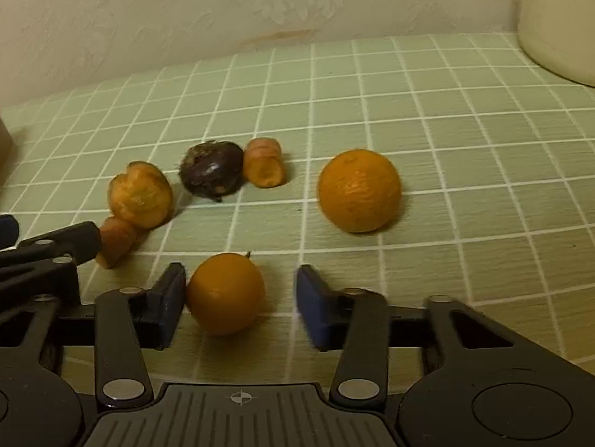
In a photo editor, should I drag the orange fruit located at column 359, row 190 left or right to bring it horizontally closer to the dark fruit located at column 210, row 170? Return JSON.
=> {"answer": "left"}
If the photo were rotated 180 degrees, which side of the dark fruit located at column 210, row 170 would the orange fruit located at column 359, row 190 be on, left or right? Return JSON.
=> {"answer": "left"}
